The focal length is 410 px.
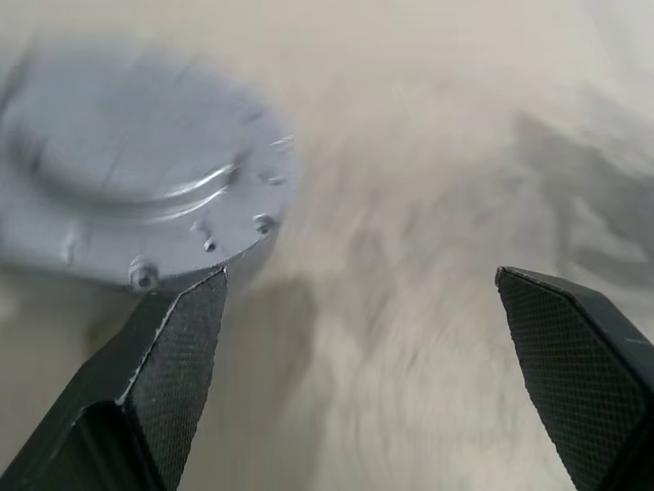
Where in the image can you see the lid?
(134, 195)

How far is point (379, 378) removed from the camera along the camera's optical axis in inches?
6.18

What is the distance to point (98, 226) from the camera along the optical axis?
0.103m

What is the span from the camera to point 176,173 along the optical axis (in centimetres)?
11.4

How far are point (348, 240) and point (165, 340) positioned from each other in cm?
12.6

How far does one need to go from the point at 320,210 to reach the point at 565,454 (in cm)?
13.5

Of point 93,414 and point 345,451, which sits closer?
point 93,414

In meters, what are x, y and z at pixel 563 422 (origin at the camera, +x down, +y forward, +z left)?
(0.034, 0.075, -0.044)

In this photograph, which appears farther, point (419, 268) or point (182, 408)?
point (419, 268)

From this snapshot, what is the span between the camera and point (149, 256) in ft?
0.324

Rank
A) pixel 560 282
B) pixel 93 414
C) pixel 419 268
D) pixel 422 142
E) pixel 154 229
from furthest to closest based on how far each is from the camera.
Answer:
pixel 422 142 → pixel 419 268 → pixel 154 229 → pixel 560 282 → pixel 93 414

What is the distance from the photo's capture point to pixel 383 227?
0.646 ft

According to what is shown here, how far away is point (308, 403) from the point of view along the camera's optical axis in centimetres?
14.3

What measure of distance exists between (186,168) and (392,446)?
0.120 metres

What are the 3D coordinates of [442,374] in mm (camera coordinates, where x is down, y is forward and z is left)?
(54, 167, -47)

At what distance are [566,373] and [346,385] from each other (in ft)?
0.297

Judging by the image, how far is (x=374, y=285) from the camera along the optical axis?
178mm

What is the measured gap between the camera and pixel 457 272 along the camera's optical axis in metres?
0.199
